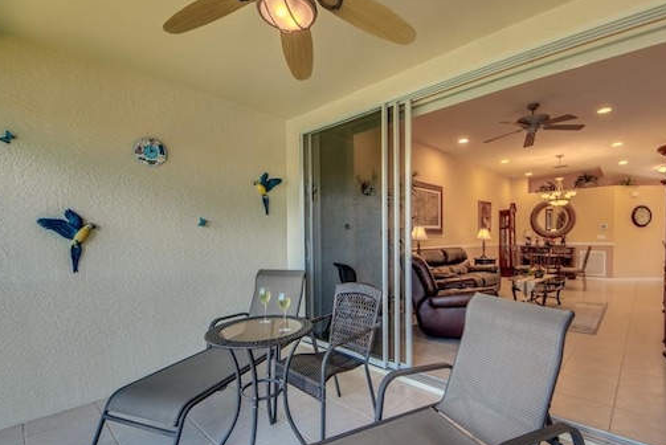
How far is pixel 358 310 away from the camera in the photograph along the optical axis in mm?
2469

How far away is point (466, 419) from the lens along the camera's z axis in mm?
1528

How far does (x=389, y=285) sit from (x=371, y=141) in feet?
4.56

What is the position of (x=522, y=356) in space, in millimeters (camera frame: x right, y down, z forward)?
(843, 597, 1398)

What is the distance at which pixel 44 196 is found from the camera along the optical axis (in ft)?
8.85

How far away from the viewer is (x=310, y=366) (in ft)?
7.43

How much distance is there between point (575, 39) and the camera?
1.99 meters

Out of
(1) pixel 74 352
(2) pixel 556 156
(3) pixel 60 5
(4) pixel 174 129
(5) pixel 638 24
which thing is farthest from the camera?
(2) pixel 556 156

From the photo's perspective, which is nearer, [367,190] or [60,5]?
[60,5]

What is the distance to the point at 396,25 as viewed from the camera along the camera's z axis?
1.68 m

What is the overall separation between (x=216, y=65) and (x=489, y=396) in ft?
10.1

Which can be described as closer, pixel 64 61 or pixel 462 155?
pixel 64 61

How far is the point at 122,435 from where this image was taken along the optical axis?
91.0 inches

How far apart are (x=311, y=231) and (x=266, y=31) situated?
212 cm

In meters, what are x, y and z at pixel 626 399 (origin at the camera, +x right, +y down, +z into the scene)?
(2.20, 1.32, 2.26)

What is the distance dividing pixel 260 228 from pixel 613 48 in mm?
3410

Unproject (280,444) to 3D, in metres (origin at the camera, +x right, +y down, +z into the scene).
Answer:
(-0.32, 1.38, 2.08)

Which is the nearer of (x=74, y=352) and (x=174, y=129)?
(x=74, y=352)

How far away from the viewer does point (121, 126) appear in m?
3.05

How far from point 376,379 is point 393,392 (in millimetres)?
298

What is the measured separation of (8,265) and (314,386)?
2296 millimetres

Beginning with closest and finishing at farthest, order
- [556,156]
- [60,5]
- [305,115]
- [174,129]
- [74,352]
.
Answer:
[60,5] → [74,352] → [174,129] → [305,115] → [556,156]

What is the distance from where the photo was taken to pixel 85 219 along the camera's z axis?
9.36 feet
